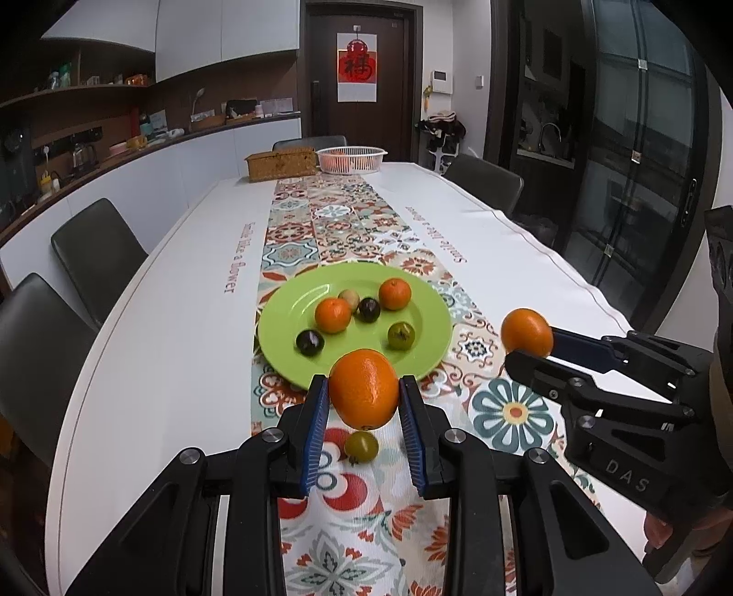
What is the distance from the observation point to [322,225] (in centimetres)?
56.6

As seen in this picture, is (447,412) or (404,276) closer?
(447,412)

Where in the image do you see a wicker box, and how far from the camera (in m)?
(281, 164), 0.895 m

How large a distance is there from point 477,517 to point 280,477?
0.165 ft

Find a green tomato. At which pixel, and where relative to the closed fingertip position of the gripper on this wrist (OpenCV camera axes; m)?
(401,336), offset (0.040, -0.009, 0.158)

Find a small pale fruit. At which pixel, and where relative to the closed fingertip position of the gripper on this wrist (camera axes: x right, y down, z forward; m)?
(349, 299), offset (-0.016, -0.049, 0.201)

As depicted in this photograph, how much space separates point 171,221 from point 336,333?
5.481ft

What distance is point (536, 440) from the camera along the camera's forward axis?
21.3 cm

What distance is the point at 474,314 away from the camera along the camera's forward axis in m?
0.35

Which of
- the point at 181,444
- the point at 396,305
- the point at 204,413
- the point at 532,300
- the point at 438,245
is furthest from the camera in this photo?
the point at 438,245

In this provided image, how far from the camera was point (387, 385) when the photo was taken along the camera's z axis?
11.1 cm

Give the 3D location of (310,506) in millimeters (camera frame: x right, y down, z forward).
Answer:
(-41, 153, 180)

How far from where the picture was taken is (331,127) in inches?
78.96

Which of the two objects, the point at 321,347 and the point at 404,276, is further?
the point at 404,276

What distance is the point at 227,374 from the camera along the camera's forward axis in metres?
0.28

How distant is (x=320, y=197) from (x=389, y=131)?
6.351 ft

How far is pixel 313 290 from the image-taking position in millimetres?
368

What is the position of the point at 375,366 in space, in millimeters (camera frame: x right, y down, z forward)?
(5, 23, 114)

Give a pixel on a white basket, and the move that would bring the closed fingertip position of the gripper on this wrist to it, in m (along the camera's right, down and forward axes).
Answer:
[352,159], offset (-0.041, -0.588, 0.791)

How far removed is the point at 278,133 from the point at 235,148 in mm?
311

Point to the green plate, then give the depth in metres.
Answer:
(284, 321), 0.321 metres

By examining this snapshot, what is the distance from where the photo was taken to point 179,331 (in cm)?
32.6
